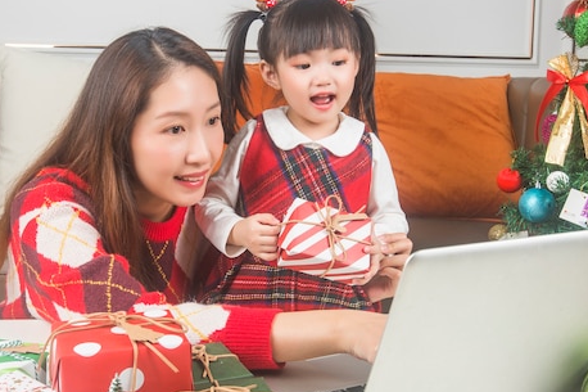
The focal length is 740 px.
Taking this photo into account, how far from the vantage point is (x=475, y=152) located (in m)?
2.69

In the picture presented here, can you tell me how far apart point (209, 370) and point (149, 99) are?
21.5 inches

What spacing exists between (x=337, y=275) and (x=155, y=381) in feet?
2.01

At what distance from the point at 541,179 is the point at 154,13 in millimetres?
1694

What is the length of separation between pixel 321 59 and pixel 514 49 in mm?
2075

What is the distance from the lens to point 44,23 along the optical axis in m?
2.93

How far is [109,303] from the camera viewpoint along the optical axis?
0.97 meters

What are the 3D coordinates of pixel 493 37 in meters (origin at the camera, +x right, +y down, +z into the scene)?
(0.90, -0.72, 3.37)

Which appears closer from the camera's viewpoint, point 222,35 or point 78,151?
point 78,151

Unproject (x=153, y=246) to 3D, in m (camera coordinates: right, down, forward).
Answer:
(-0.25, 0.09, 1.33)

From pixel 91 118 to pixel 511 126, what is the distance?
2.09 meters

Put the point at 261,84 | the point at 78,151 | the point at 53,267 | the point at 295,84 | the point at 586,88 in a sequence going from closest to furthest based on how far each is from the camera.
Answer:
the point at 53,267 → the point at 78,151 → the point at 295,84 → the point at 586,88 → the point at 261,84

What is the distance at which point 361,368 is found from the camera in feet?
3.06

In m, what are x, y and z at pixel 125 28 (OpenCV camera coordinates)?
(-0.69, -0.68, 3.01)

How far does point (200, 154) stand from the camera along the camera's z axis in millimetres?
1153

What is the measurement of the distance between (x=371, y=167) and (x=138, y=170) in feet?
2.16

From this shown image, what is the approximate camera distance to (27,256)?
3.48 ft

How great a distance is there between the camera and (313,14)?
1.60 metres

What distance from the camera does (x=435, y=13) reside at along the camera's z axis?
329cm

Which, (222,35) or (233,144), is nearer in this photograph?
(233,144)

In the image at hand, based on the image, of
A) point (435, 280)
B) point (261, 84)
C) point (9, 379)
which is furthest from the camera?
point (261, 84)

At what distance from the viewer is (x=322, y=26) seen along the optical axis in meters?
1.59
